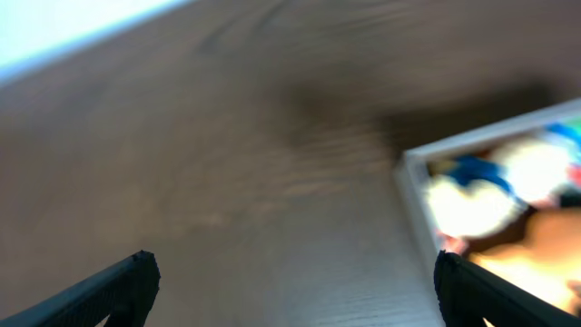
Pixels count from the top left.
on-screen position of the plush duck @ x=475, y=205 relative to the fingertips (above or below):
above
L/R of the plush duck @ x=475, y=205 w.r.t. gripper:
right
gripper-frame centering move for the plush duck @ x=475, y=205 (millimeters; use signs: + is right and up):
193, -104
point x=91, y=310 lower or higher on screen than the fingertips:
lower
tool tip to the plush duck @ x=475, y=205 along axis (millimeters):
189
